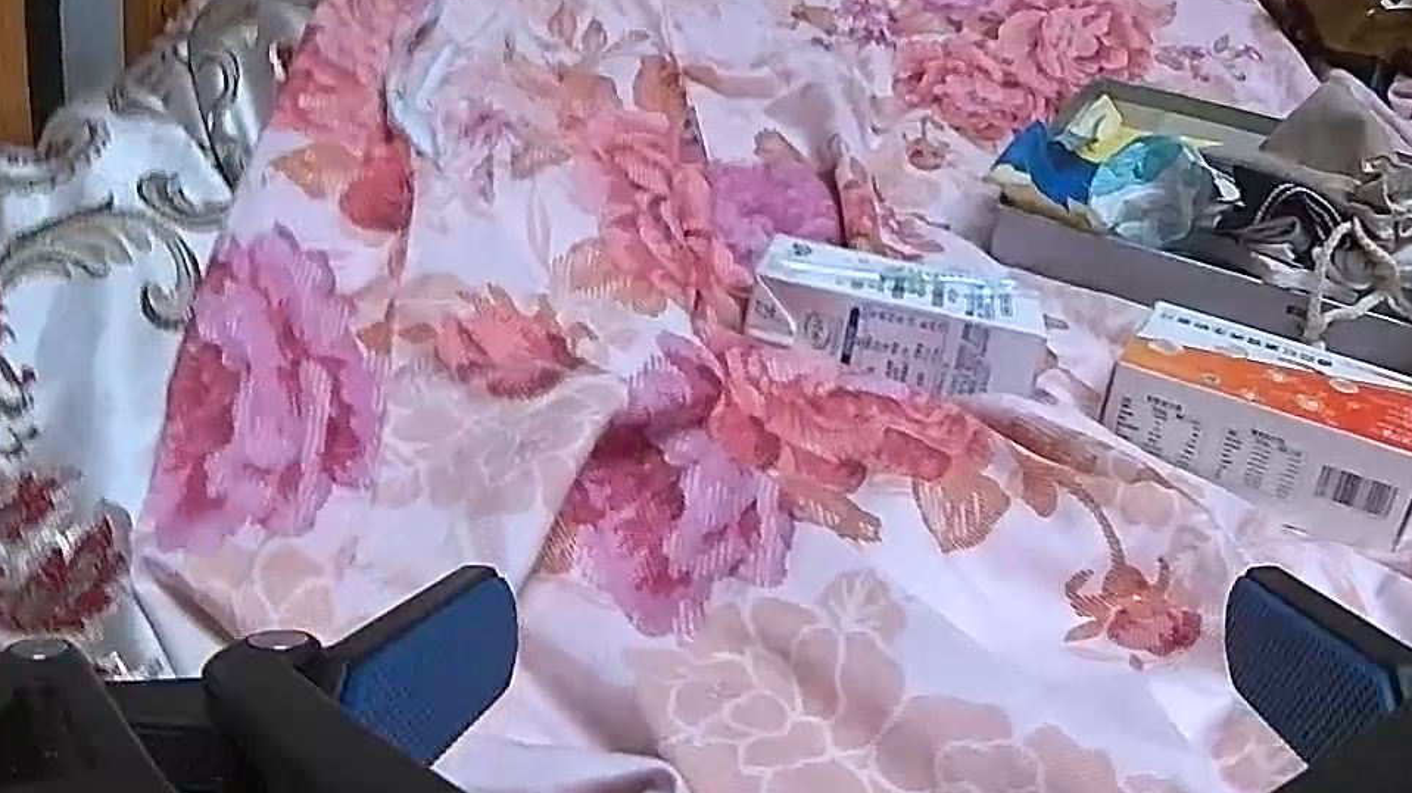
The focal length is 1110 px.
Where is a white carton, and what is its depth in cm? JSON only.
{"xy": [897, 315], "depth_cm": 41.7}
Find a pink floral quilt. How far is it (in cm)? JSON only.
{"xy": [713, 477], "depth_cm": 31.0}
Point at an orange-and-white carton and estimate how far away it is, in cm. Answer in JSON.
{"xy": [1272, 425], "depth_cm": 39.9}
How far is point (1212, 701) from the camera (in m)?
0.263
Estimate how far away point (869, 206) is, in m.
0.545
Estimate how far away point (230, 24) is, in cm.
42.8
